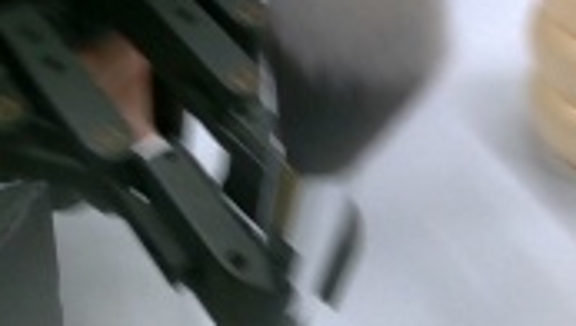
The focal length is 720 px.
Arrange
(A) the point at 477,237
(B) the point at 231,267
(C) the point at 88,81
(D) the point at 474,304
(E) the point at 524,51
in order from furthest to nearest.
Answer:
(E) the point at 524,51 → (A) the point at 477,237 → (D) the point at 474,304 → (C) the point at 88,81 → (B) the point at 231,267

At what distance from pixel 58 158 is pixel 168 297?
170mm

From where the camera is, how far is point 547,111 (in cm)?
31.0

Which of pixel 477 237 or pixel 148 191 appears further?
pixel 477 237

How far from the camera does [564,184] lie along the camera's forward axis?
1.015 feet

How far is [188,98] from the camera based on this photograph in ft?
0.58

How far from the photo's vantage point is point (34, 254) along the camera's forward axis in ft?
0.28

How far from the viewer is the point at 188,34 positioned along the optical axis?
167 millimetres

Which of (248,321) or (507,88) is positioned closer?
(248,321)

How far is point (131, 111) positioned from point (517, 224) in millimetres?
170

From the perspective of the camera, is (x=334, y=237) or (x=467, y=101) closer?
(x=334, y=237)

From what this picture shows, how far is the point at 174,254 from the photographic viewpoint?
137 mm

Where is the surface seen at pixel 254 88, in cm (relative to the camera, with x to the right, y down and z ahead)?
(-0.7, -1.7, 16.4)

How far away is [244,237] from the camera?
0.13 m

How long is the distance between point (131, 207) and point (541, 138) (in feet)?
0.81

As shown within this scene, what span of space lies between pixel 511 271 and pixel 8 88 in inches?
8.05

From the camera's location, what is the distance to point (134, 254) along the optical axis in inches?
12.88

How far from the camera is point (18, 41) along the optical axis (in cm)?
15.4

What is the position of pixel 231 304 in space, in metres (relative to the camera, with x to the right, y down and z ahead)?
(-0.010, 0.026, 0.131)

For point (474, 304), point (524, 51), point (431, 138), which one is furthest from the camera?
point (524, 51)

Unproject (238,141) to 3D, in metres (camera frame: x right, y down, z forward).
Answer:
(-0.011, -0.005, 0.162)

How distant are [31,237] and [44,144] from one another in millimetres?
63
